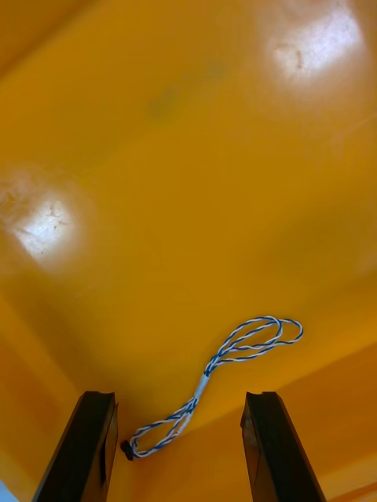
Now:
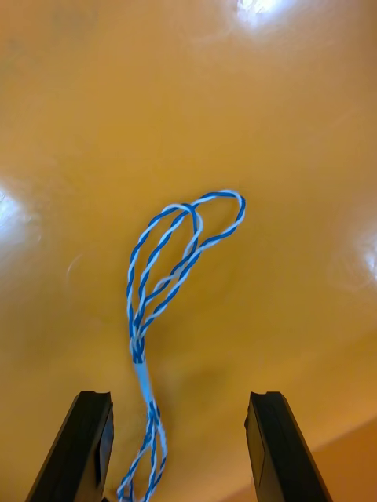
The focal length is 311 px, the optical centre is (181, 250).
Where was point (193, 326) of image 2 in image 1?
[256, 248]
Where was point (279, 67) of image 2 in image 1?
[321, 96]
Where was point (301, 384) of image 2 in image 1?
[324, 303]
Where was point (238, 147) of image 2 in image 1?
[295, 137]
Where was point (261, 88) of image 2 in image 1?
[310, 106]
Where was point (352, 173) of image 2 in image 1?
[361, 158]
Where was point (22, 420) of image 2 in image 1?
[135, 305]
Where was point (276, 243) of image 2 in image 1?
[313, 197]
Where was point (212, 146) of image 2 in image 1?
[280, 135]
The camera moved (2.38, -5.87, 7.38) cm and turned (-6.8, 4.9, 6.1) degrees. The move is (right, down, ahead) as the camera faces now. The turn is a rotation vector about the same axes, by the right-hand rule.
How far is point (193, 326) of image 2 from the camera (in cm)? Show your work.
In image 1: (256, 248)
Lens distortion: small
Without the rotation = (256, 248) rotated by (6.8, -4.9, -6.1) degrees = (226, 205)
Shift in y = 205 - 326 = -121 px
Pixels from centre = 205 - 250 = -45 px
Depth = (focal length · move down - pixels from centre · move ahead) / shift = (311 · (-5.87) - (-45) · 7.38) / (-121) = (-1825.57 - (-332.1)) / (-121) = -1493.47 / (-121) = 12.3 cm
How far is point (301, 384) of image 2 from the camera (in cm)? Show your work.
In image 1: (324, 303)
Lens distortion: small
Without the rotation = (324, 303) rotated by (6.8, -4.9, -6.1) degrees = (294, 251)
Shift in y = 251 - 384 = -133 px
Pixels from centre = 251 - 250 = 1 px
Depth = (focal length · move down - pixels from centre · move ahead) / shift = (311 · (-5.87) - 1 · 7.38) / (-133) = (-1825.57 - 7.38) / (-133) = -1832.95 / (-133) = 13.8 cm
